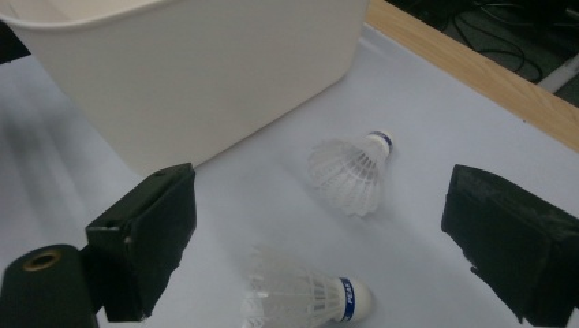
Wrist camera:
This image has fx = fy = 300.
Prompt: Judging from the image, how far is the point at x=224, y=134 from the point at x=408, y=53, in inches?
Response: 9.9 inches

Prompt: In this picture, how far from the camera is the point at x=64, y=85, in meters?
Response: 0.152 meters

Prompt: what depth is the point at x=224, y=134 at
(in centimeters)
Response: 24.1 centimeters

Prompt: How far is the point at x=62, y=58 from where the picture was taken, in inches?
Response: 5.2 inches

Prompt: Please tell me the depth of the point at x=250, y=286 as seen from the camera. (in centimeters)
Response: 20.6 centimeters

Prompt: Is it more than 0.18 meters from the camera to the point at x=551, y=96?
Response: yes

